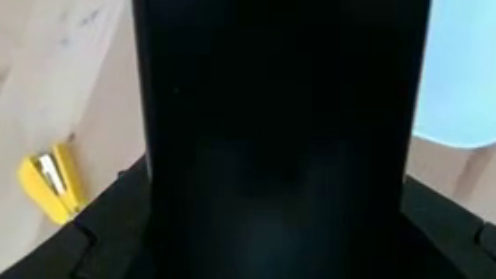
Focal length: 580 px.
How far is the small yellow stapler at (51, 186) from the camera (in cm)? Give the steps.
Real span ≈ 2.6 cm
Opposite edges: (28, 197), (76, 176)
Apparent span = √((76 - 28)² + (197 - 176)²) = 52 px
Distance from the camera = focal length × real span / apparent span = 580 × 2.6 / 52 = 29.0 cm
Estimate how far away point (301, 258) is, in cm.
7.3
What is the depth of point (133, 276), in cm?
6.7
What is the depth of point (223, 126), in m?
0.067
